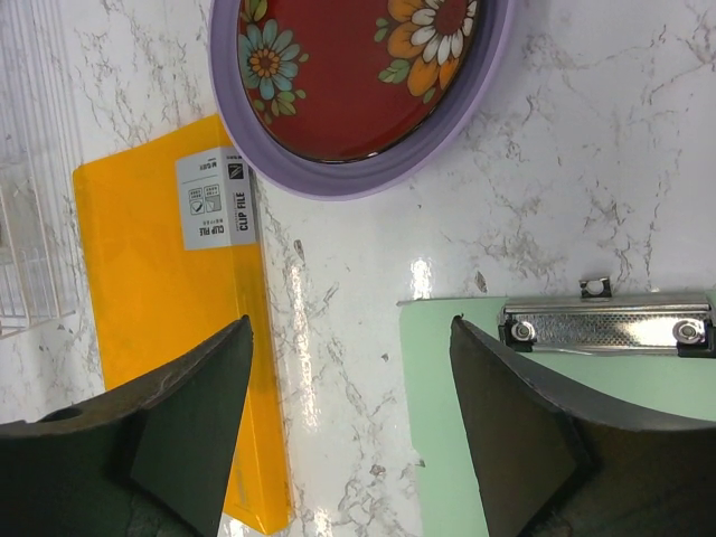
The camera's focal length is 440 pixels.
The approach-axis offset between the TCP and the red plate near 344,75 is 6.9 in.
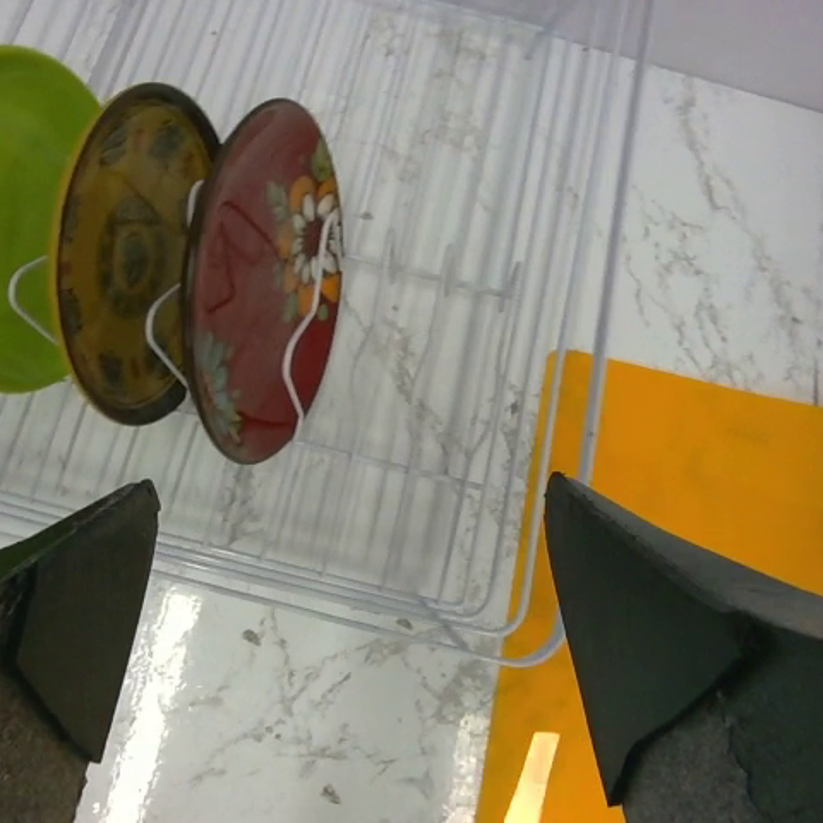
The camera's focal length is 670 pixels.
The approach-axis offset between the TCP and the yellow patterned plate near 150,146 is 7.7 in.
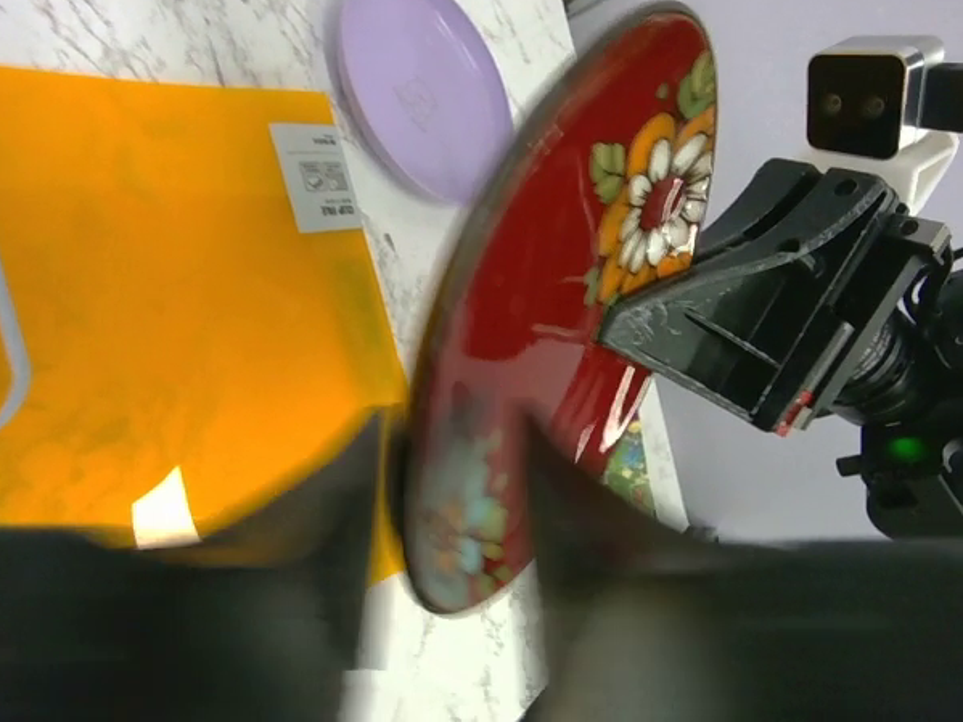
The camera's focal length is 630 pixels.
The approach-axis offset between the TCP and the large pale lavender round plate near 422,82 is 16.7 in.
